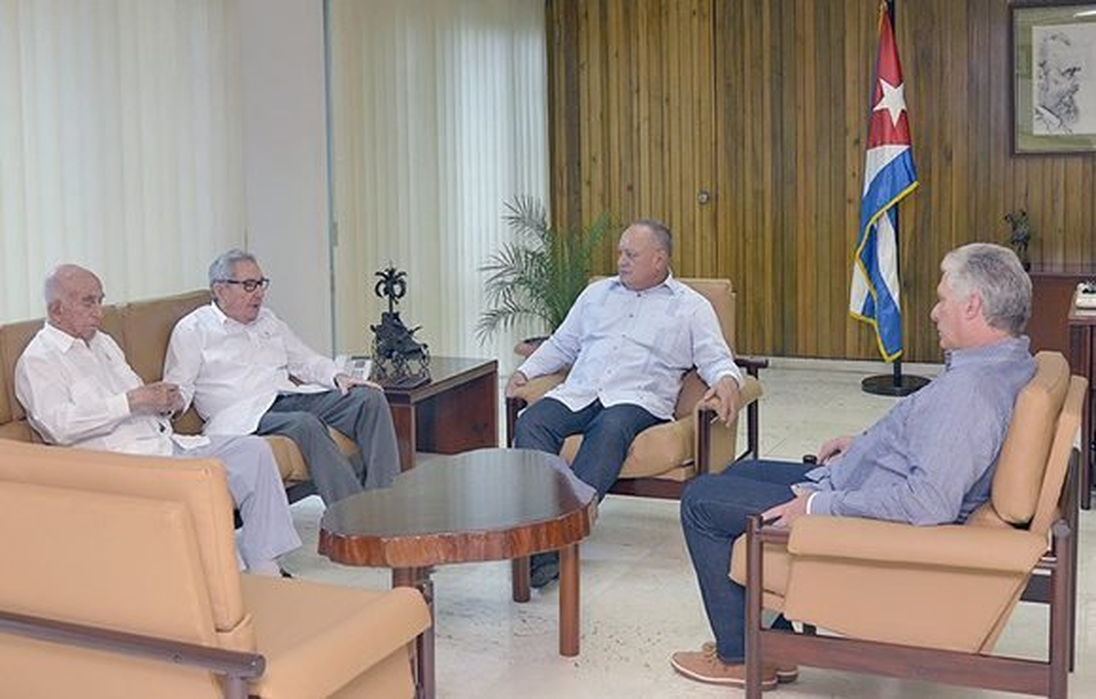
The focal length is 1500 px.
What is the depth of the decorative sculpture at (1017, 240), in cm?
846.1
